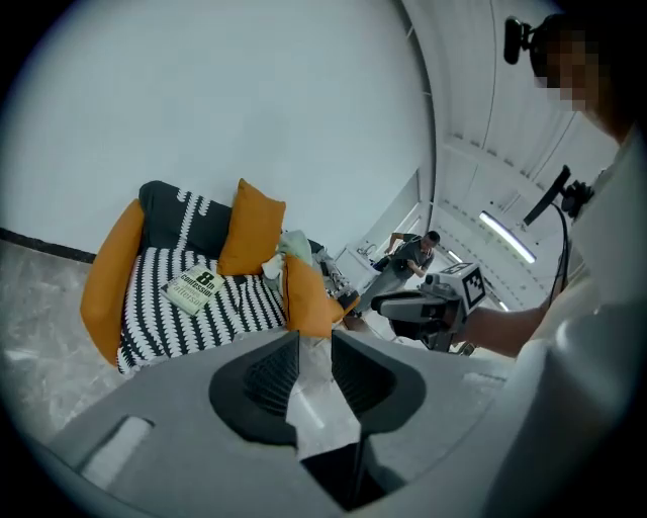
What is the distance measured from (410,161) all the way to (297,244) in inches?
71.94

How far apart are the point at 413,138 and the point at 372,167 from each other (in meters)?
0.78

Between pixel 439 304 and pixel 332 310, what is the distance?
116.5 centimetres

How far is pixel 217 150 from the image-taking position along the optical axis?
0.59 m

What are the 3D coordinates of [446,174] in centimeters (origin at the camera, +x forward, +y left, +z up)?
(213.7, -223.7, 151.9)

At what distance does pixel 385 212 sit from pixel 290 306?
7.301ft

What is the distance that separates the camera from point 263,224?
846 millimetres

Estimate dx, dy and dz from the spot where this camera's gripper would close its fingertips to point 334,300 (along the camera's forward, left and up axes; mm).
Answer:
(1309, -91, -361)

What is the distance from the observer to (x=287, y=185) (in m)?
0.97

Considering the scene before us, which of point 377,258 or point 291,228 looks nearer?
point 291,228

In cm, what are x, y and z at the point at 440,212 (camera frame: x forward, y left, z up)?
(346.5, -315.9, 121.3)

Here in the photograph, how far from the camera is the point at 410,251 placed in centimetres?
193.3

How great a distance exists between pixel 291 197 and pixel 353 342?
1.12 m

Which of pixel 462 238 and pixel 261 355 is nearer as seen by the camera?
pixel 261 355

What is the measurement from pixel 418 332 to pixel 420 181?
3.17m

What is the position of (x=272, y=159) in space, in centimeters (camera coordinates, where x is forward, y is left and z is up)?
(79.6, 30.6, 58.9)

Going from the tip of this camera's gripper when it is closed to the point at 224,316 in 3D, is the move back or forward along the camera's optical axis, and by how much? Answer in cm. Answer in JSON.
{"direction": "forward", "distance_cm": 45.6}

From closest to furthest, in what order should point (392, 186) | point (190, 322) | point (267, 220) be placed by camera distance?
point (190, 322) → point (267, 220) → point (392, 186)

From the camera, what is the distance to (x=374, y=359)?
66mm

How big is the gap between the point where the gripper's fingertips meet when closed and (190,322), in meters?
0.63

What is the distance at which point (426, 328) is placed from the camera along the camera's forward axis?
205 millimetres

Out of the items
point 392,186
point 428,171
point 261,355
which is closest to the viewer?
point 261,355

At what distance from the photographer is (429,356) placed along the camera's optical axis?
0.06 meters

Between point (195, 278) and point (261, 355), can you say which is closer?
point (261, 355)

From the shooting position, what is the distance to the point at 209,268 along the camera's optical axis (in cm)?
70.6

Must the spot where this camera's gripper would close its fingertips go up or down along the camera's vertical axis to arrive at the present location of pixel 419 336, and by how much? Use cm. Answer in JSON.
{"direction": "down", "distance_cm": 7.6}

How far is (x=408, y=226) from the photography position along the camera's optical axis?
3685 mm
